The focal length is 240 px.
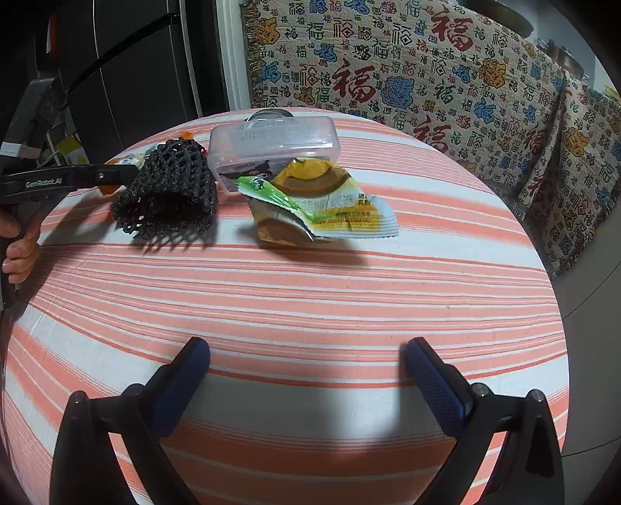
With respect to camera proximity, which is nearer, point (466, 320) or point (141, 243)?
point (466, 320)

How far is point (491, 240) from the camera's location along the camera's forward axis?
163mm

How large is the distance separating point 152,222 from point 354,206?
0.445 ft

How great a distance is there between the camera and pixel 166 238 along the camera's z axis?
0.522ft

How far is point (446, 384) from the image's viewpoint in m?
0.068

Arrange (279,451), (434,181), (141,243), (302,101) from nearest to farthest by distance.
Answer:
(279,451) < (141,243) < (434,181) < (302,101)

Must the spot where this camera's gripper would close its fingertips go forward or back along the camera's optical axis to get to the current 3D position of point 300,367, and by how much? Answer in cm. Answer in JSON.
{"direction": "back", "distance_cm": 2.1}

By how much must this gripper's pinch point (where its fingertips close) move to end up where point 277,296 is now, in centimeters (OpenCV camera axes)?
(-1.7, -2.2, 0.2)

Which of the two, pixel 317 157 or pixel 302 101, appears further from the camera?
pixel 302 101

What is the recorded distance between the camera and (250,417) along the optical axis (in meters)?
0.092

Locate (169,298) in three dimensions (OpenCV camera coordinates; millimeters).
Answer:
(-83, 17, 129)

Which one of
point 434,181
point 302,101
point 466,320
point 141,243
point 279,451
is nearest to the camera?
point 279,451

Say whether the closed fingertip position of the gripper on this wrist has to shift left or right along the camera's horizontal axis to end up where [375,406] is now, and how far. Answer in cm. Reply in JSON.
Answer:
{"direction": "right", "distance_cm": 3.1}

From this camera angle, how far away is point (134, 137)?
67.4 cm

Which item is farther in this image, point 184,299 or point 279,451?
point 184,299

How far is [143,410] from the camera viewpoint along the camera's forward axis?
0.174 feet

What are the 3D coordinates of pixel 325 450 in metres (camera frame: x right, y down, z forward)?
(0.008, 0.080, 0.083)

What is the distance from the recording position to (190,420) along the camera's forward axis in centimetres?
8.9

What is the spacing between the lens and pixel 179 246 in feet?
0.504

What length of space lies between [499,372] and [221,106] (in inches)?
31.80

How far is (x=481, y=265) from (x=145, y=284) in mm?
240

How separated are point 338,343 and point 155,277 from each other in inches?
4.83

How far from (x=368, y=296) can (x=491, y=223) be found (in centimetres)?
16.1

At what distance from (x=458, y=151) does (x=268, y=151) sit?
2.371 feet

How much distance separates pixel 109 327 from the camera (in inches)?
4.45

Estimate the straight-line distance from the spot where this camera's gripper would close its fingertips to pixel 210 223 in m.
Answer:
0.089

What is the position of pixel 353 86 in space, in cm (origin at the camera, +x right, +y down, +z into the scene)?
(12.9, -49.4, 50.3)
